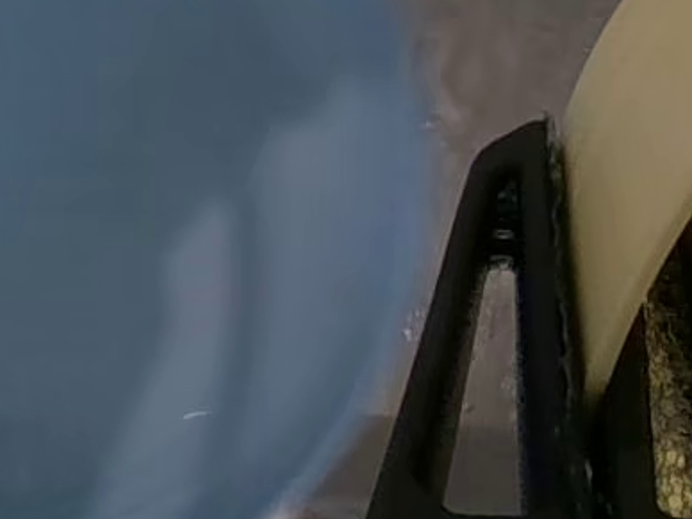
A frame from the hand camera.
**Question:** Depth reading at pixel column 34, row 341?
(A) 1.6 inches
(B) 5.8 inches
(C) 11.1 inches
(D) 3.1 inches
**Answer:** (C) 11.1 inches

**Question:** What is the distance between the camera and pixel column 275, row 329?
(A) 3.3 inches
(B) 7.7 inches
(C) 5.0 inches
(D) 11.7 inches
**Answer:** (D) 11.7 inches

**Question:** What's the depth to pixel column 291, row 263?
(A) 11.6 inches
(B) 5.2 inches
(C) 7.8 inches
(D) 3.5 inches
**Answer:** (A) 11.6 inches

